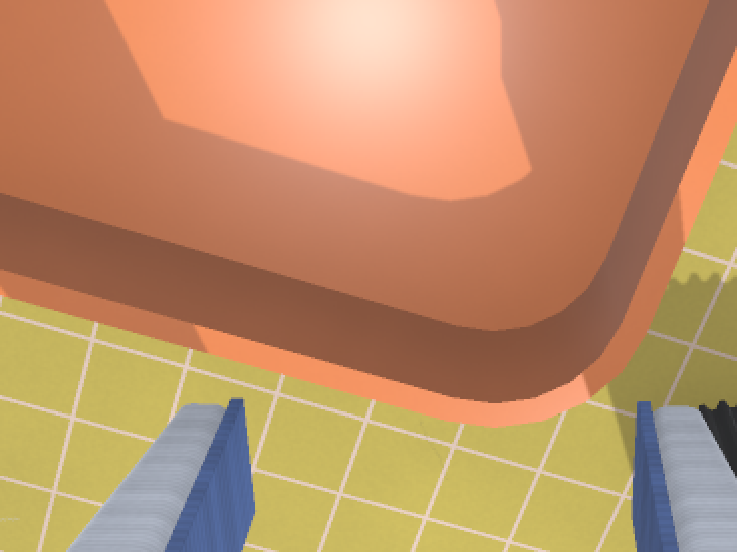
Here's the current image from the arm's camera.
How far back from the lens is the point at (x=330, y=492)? 174 mm.
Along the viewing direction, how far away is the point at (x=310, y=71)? 144 mm.
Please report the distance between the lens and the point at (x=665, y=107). 141 mm.
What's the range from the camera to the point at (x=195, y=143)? 149 mm.
